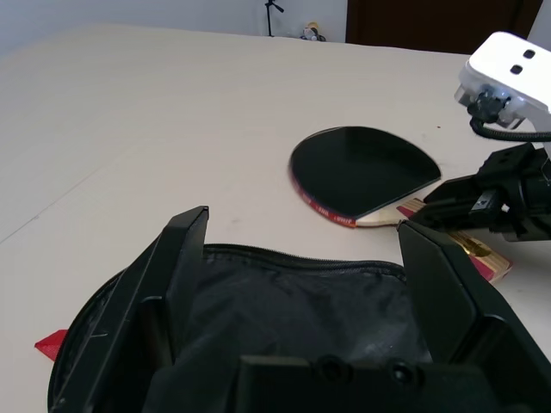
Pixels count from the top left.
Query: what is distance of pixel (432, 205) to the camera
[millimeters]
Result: 296 millimeters
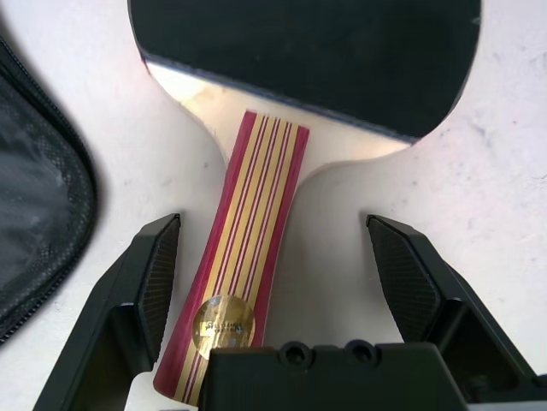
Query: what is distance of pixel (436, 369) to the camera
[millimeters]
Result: 62 millimeters
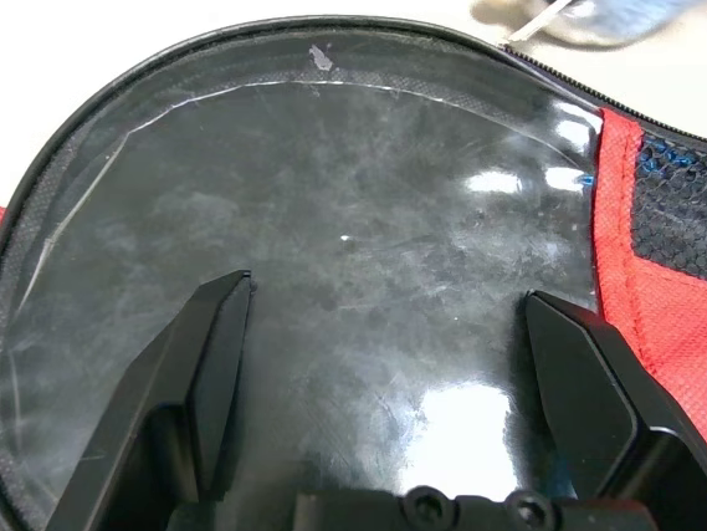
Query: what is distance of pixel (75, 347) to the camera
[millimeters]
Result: 122 millimeters
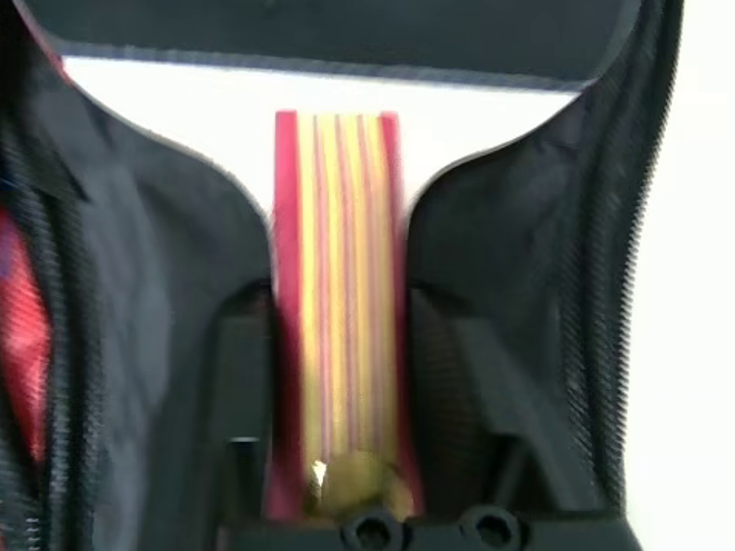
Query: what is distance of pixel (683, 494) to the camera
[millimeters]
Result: 151 millimeters
